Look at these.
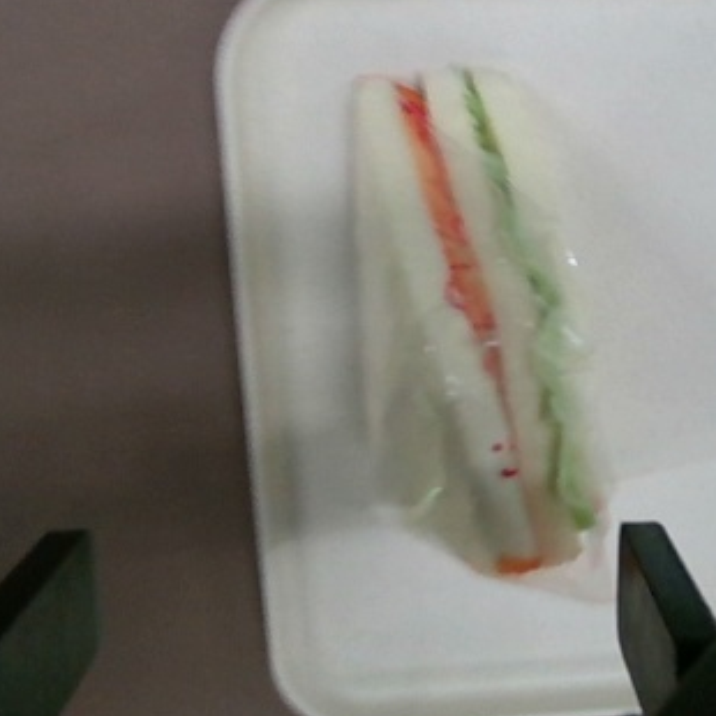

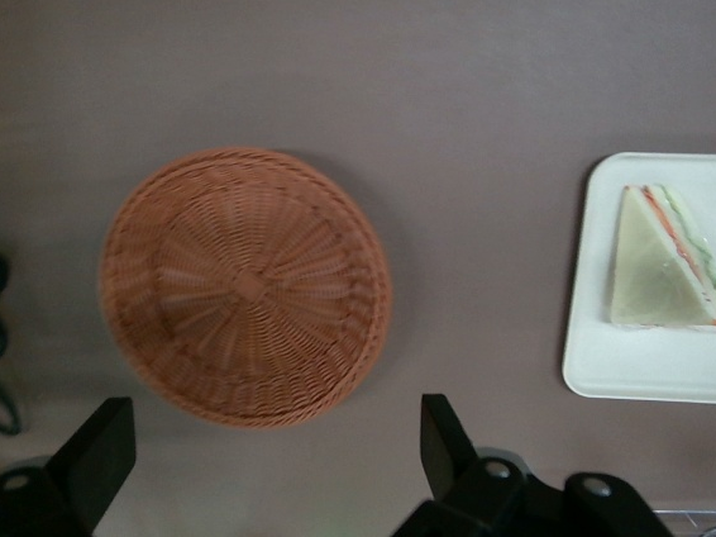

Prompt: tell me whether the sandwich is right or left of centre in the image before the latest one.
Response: right

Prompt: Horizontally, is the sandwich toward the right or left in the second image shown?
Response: right

